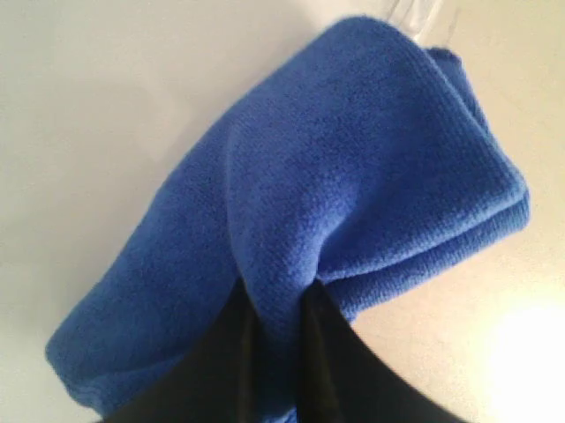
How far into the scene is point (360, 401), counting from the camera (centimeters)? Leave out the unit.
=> 7
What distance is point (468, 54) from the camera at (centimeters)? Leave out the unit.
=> 19
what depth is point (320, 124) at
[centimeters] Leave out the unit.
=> 12
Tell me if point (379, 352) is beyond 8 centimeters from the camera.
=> yes
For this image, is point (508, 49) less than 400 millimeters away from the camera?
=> yes
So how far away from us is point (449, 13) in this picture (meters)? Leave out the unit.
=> 0.19
